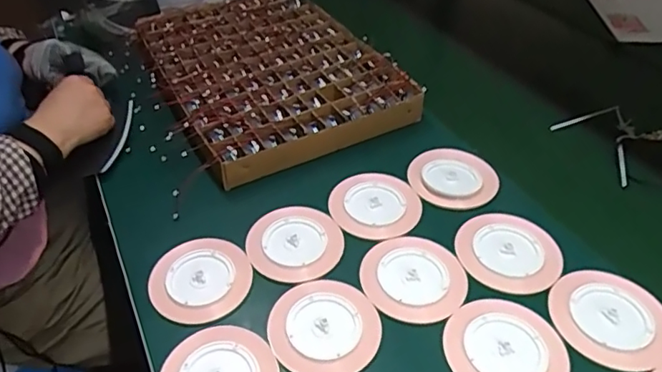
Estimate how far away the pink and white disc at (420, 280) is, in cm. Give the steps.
Edge pixels: (359, 280), (468, 280)
True size ~ 10.7 cm
Size in the image = 468 - 359 = 109 px
Focal length ~ 550 px
Depth = focal length * true size / size in the image = 550 * 10.7 / 109 = 54.0 cm
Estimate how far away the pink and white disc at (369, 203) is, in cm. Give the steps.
Edge pixels: (327, 206), (422, 206)
True size ~ 10.7 cm
Size in the image = 422 - 327 = 95 px
Depth = focal length * true size / size in the image = 550 * 10.7 / 95 = 61.9 cm
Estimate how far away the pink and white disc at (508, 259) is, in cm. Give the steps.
Edge pixels: (455, 252), (562, 252)
True size ~ 10.8 cm
Size in the image = 562 - 455 = 107 px
Depth = focal length * true size / size in the image = 550 * 10.8 / 107 = 55.5 cm
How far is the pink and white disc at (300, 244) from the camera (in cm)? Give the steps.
Edge pixels: (245, 244), (344, 244)
True size ~ 10.5 cm
Size in the image = 344 - 245 = 99 px
Depth = focal length * true size / size in the image = 550 * 10.5 / 99 = 58.3 cm
